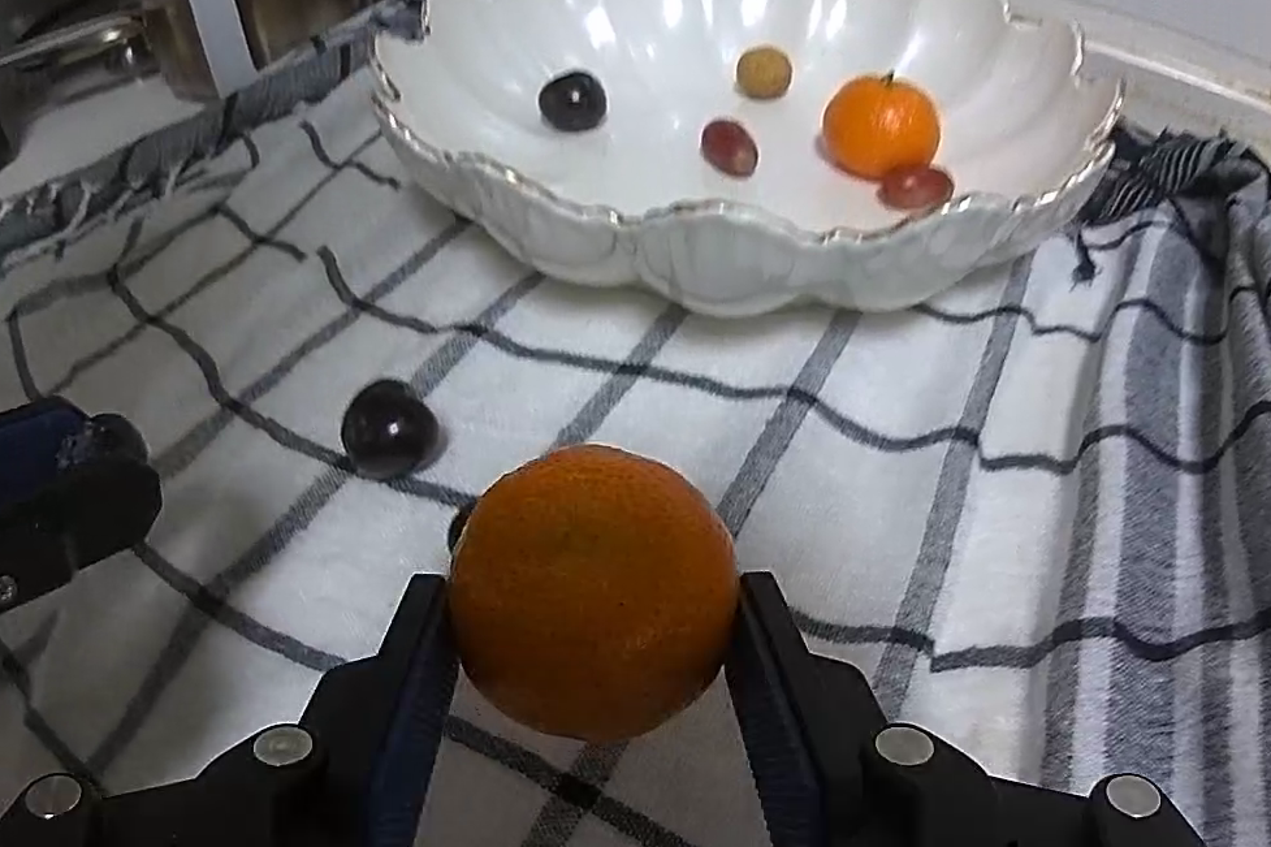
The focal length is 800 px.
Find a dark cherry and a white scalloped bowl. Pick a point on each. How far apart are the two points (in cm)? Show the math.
Dark cherry: at (387, 430), depth ≈ 21.2 cm
White scalloped bowl: at (705, 254), depth ≈ 19.3 cm
Difference in the image plane ≈ 9.4 cm
Depth difference = 21.2 − 19.3 = 1.9 cm
Distance = √(difference in the image plane² + depth difference²) = √(9.4² + 1.9²) = 9.6 cm
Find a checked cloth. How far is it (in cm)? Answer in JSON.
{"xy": [1037, 495], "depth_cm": 19.6}
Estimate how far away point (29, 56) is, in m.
0.46
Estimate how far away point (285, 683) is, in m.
0.18
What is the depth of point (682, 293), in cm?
22.1
